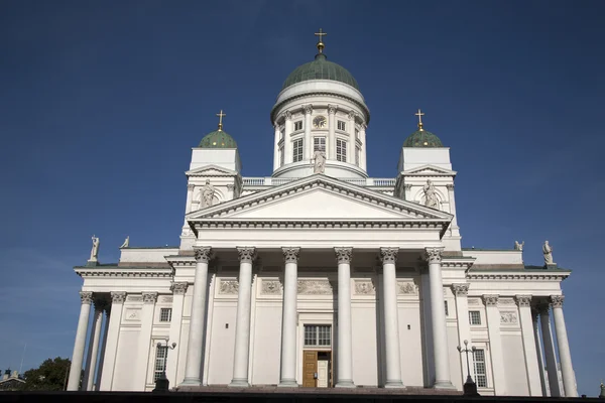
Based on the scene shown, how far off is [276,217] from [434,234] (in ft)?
29.6

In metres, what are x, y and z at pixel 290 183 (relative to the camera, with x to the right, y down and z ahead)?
(-0.68, -1.03, 31.20)

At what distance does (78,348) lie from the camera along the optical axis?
129ft

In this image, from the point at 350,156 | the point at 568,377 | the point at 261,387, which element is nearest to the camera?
the point at 261,387

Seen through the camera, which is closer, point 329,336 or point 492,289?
point 329,336

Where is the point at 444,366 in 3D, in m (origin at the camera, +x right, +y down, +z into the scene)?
(7.26, 8.45, 27.44)

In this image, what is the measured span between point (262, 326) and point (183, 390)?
254 inches

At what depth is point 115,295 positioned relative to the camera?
135 ft

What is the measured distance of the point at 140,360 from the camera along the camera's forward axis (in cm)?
3872

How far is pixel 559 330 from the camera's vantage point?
39.5 metres

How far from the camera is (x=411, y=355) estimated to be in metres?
30.6

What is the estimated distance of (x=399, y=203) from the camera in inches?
1207

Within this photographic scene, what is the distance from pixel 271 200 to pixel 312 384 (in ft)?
35.7

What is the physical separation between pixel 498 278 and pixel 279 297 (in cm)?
1828

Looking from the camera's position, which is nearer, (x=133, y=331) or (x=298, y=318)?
(x=298, y=318)

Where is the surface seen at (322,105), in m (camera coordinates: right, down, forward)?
(1.74, -8.52, 47.34)

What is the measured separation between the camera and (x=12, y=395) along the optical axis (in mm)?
13266

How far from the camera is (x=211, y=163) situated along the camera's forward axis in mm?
43125

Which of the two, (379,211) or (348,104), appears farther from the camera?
(348,104)

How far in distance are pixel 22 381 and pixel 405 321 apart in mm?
70549

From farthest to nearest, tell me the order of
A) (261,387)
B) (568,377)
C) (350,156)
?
(350,156)
(568,377)
(261,387)

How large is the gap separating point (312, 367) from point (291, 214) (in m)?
9.11

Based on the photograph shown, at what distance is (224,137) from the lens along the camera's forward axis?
149 ft
